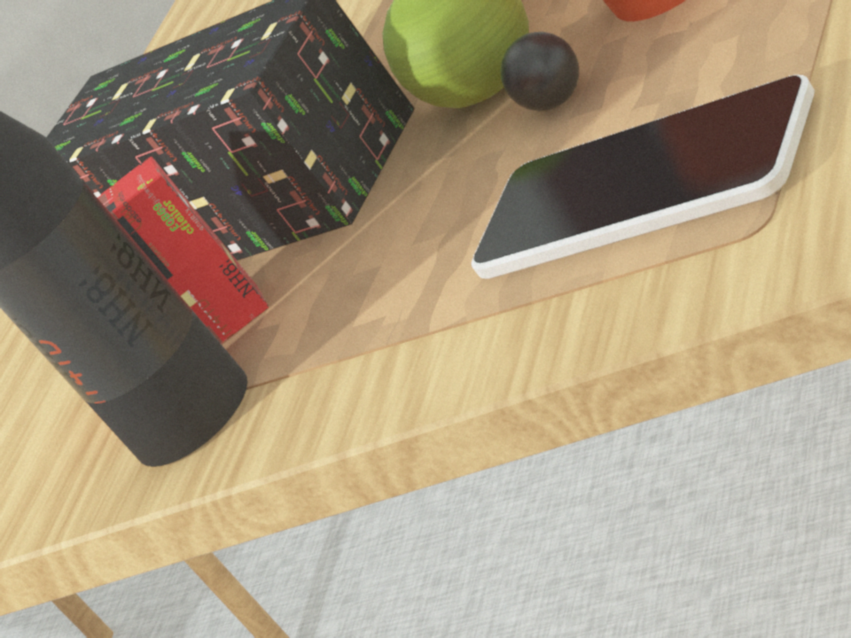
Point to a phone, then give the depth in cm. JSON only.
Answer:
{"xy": [647, 177], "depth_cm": 79.0}

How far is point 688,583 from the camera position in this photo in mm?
1948

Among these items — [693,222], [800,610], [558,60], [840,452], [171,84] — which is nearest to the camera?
[693,222]

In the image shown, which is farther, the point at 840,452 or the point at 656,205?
the point at 840,452

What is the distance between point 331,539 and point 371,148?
1463 millimetres

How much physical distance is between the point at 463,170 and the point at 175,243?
132 mm

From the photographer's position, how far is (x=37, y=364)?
103.0cm

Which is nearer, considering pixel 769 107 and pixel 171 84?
pixel 769 107

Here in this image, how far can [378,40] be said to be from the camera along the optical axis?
108.8 cm

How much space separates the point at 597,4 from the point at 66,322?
30.6 centimetres

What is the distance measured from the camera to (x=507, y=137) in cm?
90.8

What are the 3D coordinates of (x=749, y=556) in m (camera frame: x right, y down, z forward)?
(0.308, 0.227, 1.926)

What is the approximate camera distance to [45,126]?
3.86 meters

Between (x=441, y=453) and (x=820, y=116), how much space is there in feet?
0.63

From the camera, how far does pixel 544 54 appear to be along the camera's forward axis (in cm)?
88.1

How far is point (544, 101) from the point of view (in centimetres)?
88.7

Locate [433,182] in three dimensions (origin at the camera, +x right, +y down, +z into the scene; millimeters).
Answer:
(3, -62, 918)

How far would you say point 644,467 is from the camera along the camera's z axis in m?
2.13
